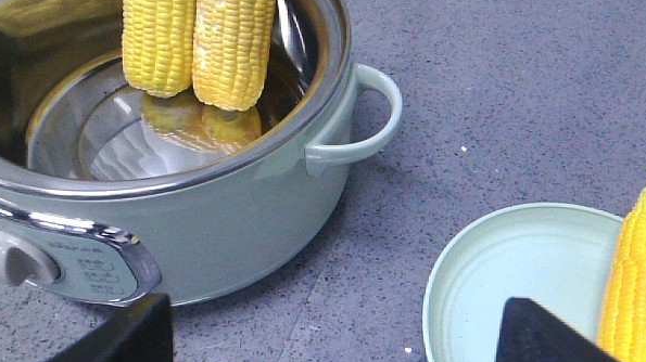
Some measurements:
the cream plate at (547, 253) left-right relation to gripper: right
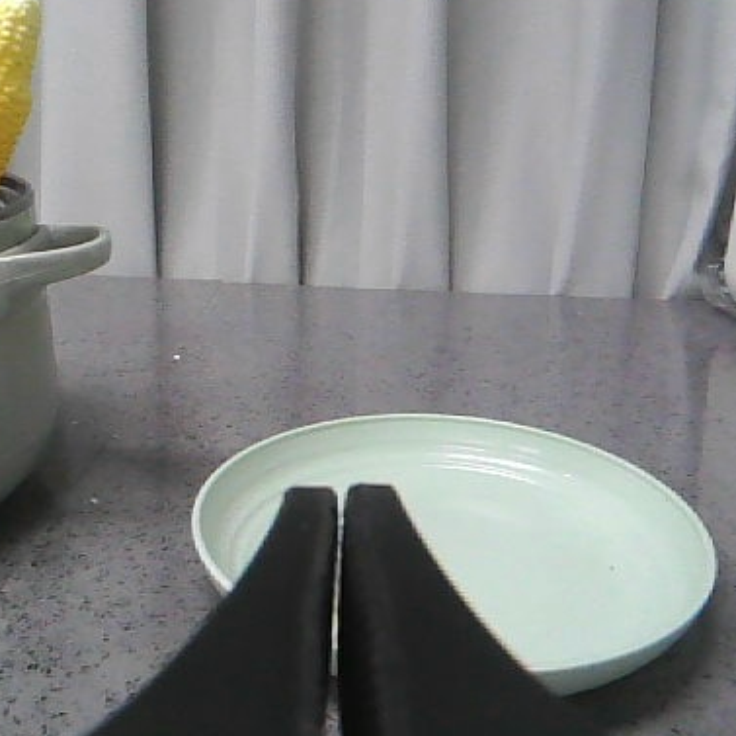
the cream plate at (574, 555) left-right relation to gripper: right
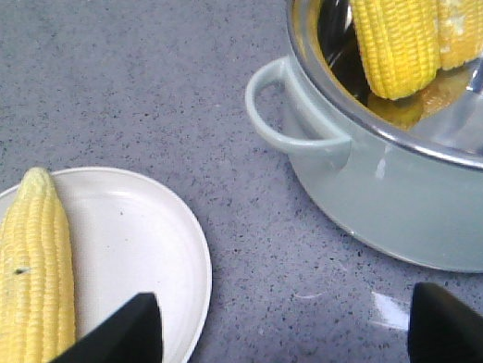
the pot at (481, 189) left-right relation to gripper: right
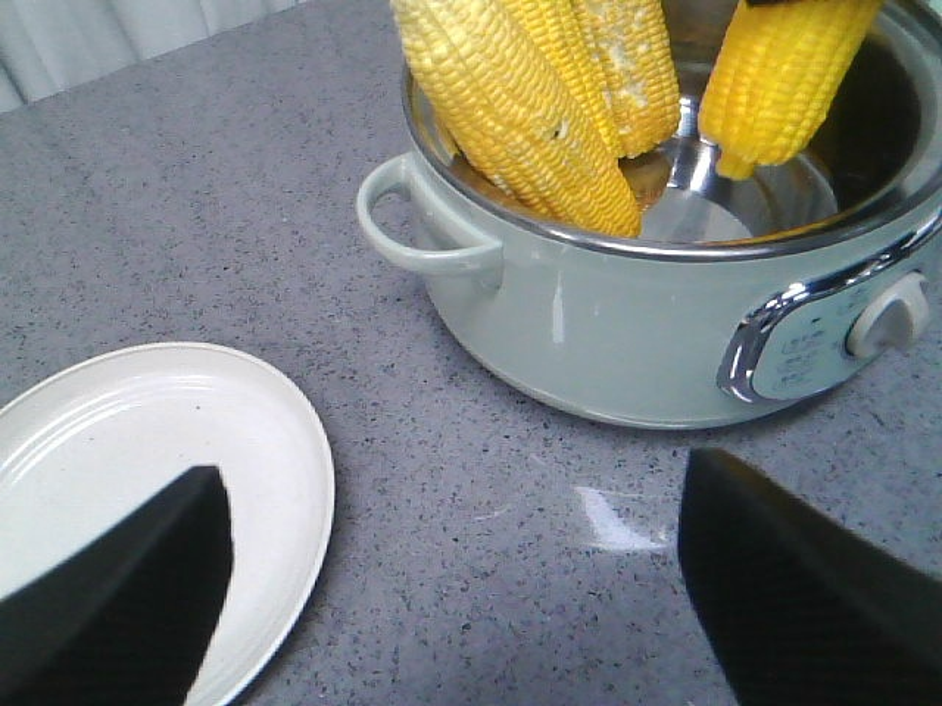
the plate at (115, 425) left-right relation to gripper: left
